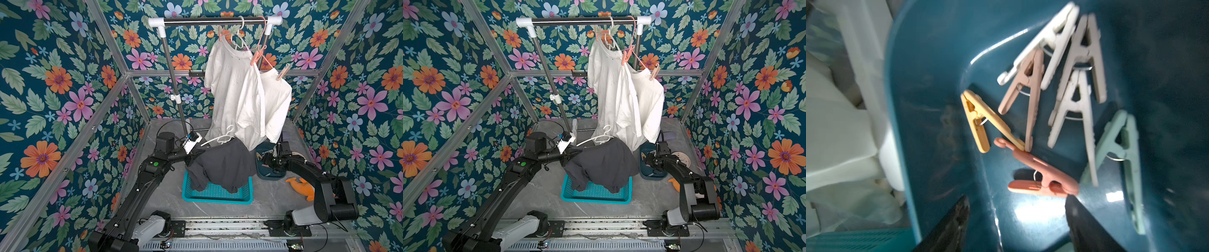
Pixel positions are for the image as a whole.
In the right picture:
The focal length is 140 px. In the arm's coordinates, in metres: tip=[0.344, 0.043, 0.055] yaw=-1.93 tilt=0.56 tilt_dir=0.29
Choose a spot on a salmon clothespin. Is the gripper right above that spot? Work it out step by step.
Salmon clothespin: at (1043, 181)
Spot straight below the gripper: (1027, 183)
Offset right in the picture ≈ 0.015 m
Offset up in the picture ≈ 0.007 m
Picture right, in the arm's axes = (cos(yaw), sin(yaw)) = (cos(-1.93), sin(-1.93)) = (-0.352, -0.936)
Picture up, in the arm's axes = (-sin(yaw), cos(yaw)) = (0.936, -0.352)
Move = offset right * picture right + offset up * picture up = 0.015 * (-0.352, -0.936) + 0.007 * (0.936, -0.352) = (0.001, -0.017) m
New position = tip + move = (0.344, 0.043) + (0.001, -0.017) = (0.345, 0.026) m
Distance to move = sqrt(0.001^2 + (-0.017)^2) = 0.017 m
Lined up (within 0.02 m)? 0.017 < 0.02, so yes
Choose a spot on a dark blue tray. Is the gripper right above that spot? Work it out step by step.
Dark blue tray: at (928, 87)
Spot straight below the gripper: (1027, 183)
Offset right in the picture ≈ -0.080 m
Offset up in the picture ≈ 0.078 m
Picture right, in the arm's axes = (cos(yaw), sin(yaw)) = (cos(-1.93), sin(-1.93)) = (-0.352, -0.936)
Picture up, in the arm's axes = (-sin(yaw), cos(yaw)) = (0.936, -0.352)
Move = offset right * picture right + offset up * picture up = -0.080 * (-0.352, -0.936) + 0.078 * (0.936, -0.352) = (0.101, 0.047) m
New position = tip + move = (0.344, 0.043) + (0.101, 0.047) = (0.445, 0.090) m
Distance to move = sqrt(0.101^2 + 0.047^2) = 0.111 m
Lined up (within 0.02 m)? 0.111 >= 0.02, so no
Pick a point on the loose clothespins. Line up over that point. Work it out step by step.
Loose clothespins: at (1072, 87)
Spot straight below the gripper: (1027, 183)
Offset right in the picture ≈ 0.034 m
Offset up in the picture ≈ 0.076 m
Picture right, in the arm's axes = (cos(yaw), sin(yaw)) = (cos(-1.93), sin(-1.93)) = (-0.352, -0.936)
Picture up, in the arm's axes = (-sin(yaw), cos(yaw)) = (0.936, -0.352)
Move = offset right * picture right + offset up * picture up = 0.034 * (-0.352, -0.936) + 0.076 * (0.936, -0.352) = (0.059, -0.059) m
New position = tip + move = (0.344, 0.043) + (0.059, -0.059) = (0.403, -0.016) m
Distance to move = sqrt(0.059^2 + (-0.059)^2) = 0.083 m
Lined up to begin with (within 0.02 m)? 0.083 >= 0.02, so no
